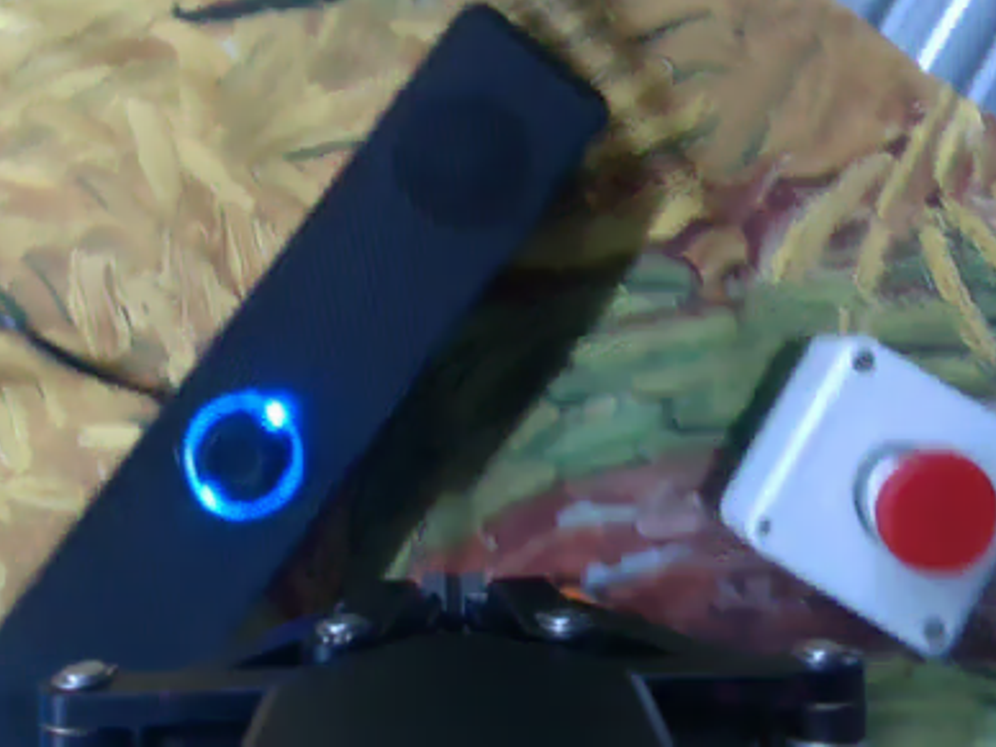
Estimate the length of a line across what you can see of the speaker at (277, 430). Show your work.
Actual span ≈ 5.6 cm
Edge pixels: (195, 368), (342, 479)
Span in the image = √((342 - 195)² + (479 - 368)²) = 184 px
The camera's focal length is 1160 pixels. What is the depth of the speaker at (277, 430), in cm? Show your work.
Depth = focal length × actual span / span in the image = 1160 × 5.6 / 184 = 35.3 cm
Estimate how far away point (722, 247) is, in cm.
41.1
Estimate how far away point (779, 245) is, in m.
0.412
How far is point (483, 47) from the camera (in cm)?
35.5
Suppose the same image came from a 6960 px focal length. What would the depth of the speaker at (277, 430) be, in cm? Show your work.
Depth = focal length × actual span / span in the image = 6960 × 5.6 / 184 = 211.8 cm
